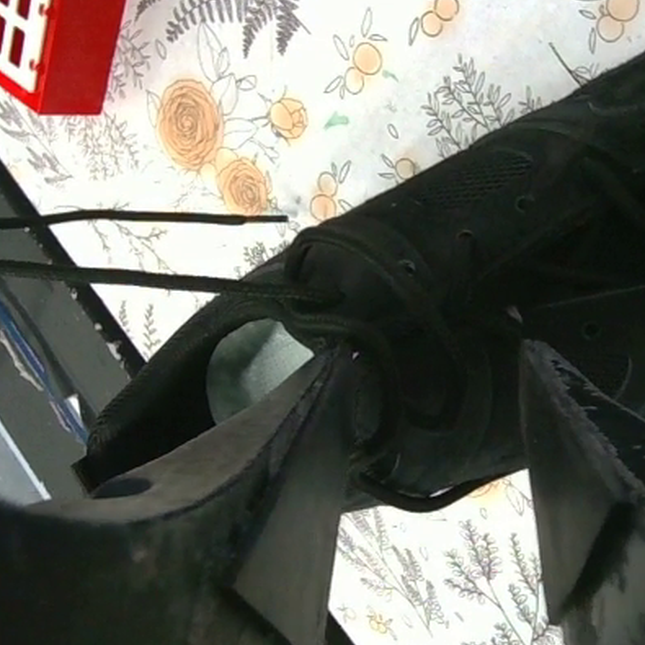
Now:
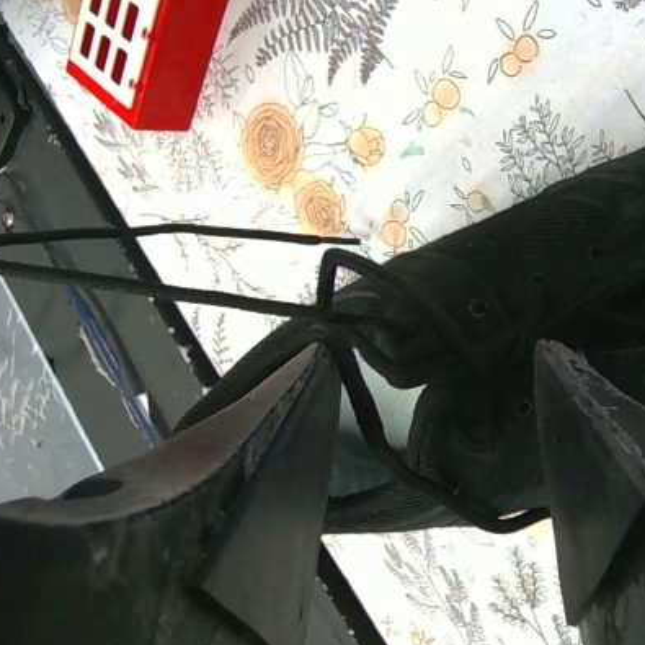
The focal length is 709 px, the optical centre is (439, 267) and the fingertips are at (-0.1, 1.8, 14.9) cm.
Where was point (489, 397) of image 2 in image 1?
[435, 368]
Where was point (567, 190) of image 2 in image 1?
[492, 142]
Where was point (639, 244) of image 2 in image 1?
[567, 191]
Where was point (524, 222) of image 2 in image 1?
[449, 178]
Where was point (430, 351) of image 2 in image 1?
[358, 317]
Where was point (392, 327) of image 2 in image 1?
[316, 295]
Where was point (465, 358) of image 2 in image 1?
[397, 324]
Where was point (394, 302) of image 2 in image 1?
[322, 272]
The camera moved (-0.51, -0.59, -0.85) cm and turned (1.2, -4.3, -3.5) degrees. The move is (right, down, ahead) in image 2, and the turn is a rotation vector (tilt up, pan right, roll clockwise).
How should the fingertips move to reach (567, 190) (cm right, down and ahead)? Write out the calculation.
Same point in image 1: (492, 142)
Lens distortion: small
Corrected for the turn = (492, 142) rotated by (-1.2, 4.3, 3.5) degrees = (553, 161)
Disparity in y = 161 − 190 = -29 px
Pixels from centre = 161 − 267 = -106 px
Depth = (focal length × move down − pixels from centre × move ahead) ÷ disparity = (709 × (-0.59) − (-106) × (-0.85)) ÷ (-29) = (-418.31 − 90.1) ÷ (-29) = -508.41 ÷ (-29) = 17.5 cm
Right of the camera = (x − centre x) × depth ÷ focal length = (567 − 439) × 17.5 ÷ 709 = 3.2 cm
Down from the camera = (y − centre y) × depth ÷ focal length = (190 − 267) × 17.5 ÷ 709 = -1.9 cm
From the fingertips = (right, down, depth) − fingertips = (3.2, -1.9, 17.5) − (-0.1, 1.8, 14.9) = (3.3, -3.7, 2.6) cm
Between the fingers? no
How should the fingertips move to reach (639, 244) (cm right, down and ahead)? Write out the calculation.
Same point in image 1: (567, 191)
Lens distortion: small
Corrected for the turn = (567, 191) rotated by (-1.2, 4.3, 3.5) degrees = (627, 215)
Disparity in y = 215 − 244 = -29 px
Pixels from centre = 215 − 267 = -52 px
Depth = (focal length × move down − pixels from centre × move ahead) ÷ disparity = (709 × (-0.59) − (-52) × (-0.85)) ÷ (-29) = (-418.31 − 44.2) ÷ (-29) = -462.51 ÷ (-29) = 15.9 cm
Right of the camera = (x − centre x) × depth ÷ focal length = (639 − 439) × 15.9 ÷ 709 = 4.5 cm
Down from the camera = (y − centre y) × depth ÷ focal length = (244 − 267) × 15.9 ÷ 709 = -0.5 cm
From the fingertips = (right, down, depth) − fingertips = (4.5, -0.5, 15.9) − (-0.1, 1.8, 14.9) = (4.6, -2.3, 1.0) cm
Between the fingers? no
